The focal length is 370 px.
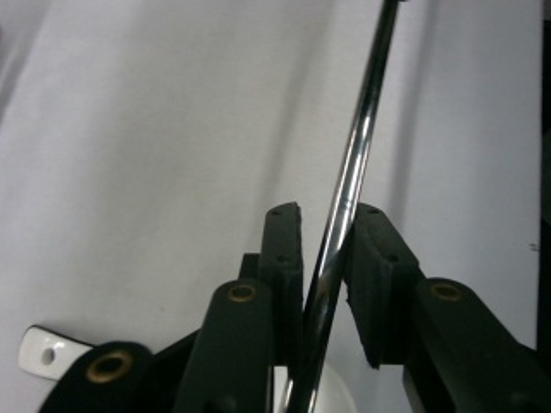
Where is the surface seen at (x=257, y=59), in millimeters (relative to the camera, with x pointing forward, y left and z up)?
(179, 9, 71)

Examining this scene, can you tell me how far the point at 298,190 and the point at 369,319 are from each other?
0.088 m

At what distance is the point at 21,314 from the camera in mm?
159

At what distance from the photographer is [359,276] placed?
0.282 feet

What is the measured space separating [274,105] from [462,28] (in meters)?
0.096

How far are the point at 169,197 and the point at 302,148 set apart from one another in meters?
0.062

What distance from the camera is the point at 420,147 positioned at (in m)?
0.158

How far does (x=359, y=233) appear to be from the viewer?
3.53 inches

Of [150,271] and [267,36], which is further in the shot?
[267,36]

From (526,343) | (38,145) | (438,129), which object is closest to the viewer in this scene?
(526,343)

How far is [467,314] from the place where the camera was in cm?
6.3

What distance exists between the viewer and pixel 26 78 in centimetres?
19.2

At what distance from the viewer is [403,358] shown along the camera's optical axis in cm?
7.6

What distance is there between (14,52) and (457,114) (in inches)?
8.74

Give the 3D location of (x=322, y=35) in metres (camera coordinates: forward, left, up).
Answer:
(0.179, -0.023, 0.083)

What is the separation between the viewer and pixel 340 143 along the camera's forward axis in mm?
163

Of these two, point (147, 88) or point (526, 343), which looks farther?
point (147, 88)

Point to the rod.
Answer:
(362, 129)
